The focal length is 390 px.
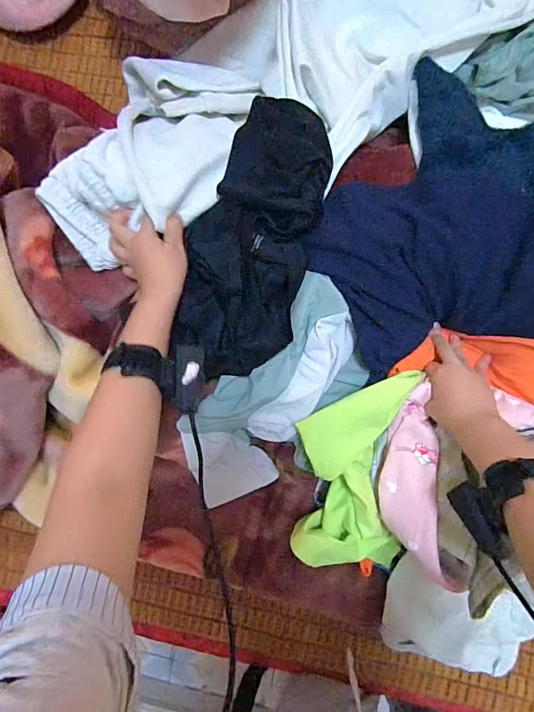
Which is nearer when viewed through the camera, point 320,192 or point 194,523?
point 320,192

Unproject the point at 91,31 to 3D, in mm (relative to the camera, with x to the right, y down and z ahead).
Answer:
(-318, -590, 709)

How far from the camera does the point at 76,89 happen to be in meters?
0.663

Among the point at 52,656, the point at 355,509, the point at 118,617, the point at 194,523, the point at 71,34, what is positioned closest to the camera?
the point at 52,656

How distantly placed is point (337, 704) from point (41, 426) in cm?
61.2

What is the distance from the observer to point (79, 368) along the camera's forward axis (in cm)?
51.2

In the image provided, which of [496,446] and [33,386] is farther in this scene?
[33,386]

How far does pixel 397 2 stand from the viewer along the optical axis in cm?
52.0

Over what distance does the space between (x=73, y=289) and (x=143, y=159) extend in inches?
7.15

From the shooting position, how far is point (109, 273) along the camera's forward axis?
524 millimetres

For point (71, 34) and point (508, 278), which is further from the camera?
point (71, 34)

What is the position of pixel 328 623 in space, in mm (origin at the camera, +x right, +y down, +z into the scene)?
(101, 437, 637)

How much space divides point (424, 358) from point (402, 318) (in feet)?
0.241

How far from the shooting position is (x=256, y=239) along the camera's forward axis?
451mm

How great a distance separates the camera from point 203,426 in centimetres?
51.6

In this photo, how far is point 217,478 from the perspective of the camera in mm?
588

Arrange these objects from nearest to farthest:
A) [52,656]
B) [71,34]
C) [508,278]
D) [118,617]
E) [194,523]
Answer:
[52,656]
[118,617]
[508,278]
[194,523]
[71,34]

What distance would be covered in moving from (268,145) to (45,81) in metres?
0.467

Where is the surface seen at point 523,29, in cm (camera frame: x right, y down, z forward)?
(37.7, -47.9, 57.2)

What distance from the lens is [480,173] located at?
0.462m

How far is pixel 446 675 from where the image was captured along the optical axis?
619 mm

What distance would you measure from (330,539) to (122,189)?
19.14 inches

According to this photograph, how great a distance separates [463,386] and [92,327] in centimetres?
47.1
